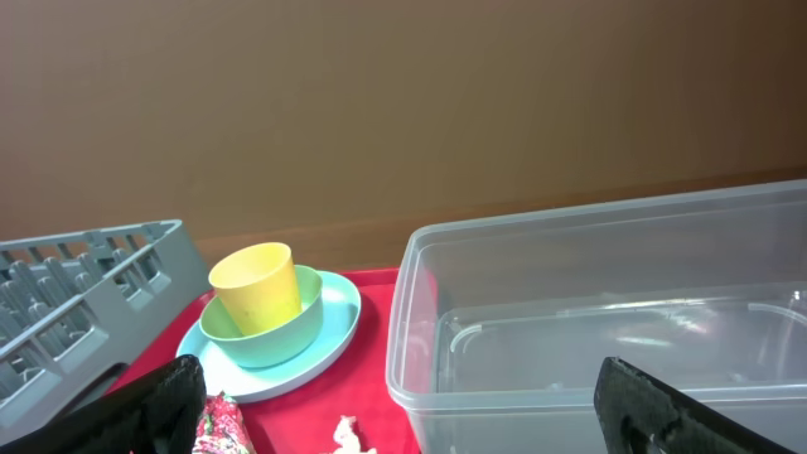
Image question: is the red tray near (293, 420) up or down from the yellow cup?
down

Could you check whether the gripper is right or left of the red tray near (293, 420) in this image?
right

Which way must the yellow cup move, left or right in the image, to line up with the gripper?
right

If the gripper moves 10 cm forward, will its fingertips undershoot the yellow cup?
yes

